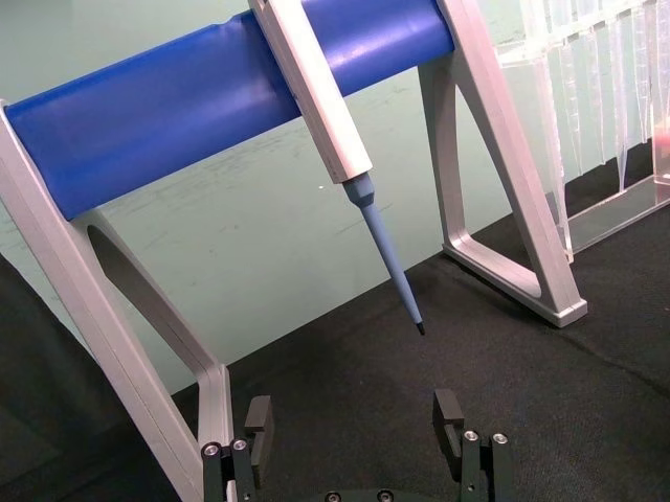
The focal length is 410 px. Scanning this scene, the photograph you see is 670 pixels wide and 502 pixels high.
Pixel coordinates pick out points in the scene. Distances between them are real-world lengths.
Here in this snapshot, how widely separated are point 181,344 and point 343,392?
5.80 inches

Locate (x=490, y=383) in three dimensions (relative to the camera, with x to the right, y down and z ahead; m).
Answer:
(0.105, 0.095, 0.281)

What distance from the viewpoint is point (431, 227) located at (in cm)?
79.3

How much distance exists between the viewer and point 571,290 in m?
0.296

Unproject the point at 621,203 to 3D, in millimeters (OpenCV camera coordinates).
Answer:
(268, -39, 385)

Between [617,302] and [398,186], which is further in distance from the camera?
[398,186]

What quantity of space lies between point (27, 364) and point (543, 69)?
2.146 ft

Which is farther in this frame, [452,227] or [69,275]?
[452,227]

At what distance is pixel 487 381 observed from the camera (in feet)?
0.927

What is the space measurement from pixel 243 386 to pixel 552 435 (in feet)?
0.840

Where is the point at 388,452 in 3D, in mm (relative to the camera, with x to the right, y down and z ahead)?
(34, 134, 264)

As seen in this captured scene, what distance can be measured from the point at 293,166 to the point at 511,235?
36.2cm

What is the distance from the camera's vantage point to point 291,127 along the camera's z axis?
65.1 centimetres

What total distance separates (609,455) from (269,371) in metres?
0.268

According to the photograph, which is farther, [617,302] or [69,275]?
[617,302]

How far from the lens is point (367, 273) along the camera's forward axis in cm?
77.6

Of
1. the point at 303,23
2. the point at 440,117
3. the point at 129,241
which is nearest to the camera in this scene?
the point at 303,23

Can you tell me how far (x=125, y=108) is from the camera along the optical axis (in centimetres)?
23.6

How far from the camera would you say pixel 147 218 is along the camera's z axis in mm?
618

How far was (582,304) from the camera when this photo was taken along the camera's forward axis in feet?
0.977

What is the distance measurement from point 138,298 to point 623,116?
0.485 metres

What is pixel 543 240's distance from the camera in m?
0.288

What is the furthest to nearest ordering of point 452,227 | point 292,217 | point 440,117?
point 292,217 > point 452,227 > point 440,117
